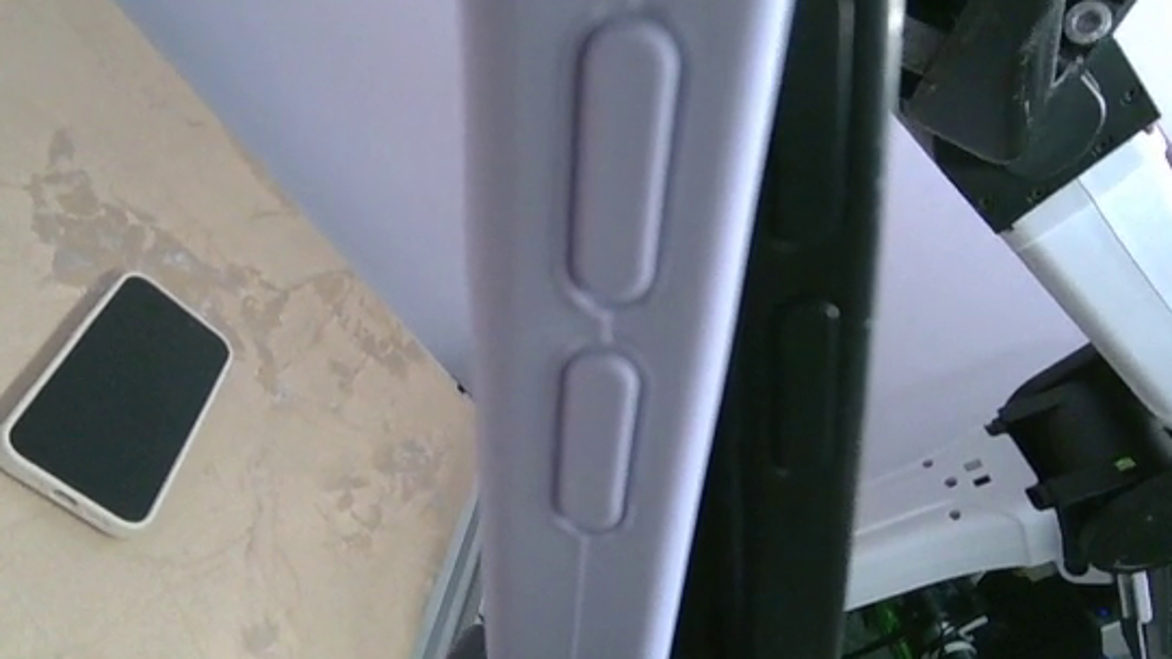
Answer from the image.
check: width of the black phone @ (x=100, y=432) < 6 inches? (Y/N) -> Y
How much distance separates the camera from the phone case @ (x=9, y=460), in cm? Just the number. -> 35.4
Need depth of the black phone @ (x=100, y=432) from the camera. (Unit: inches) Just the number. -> 15.5
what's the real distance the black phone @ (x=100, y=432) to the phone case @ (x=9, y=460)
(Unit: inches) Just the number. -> 1.8
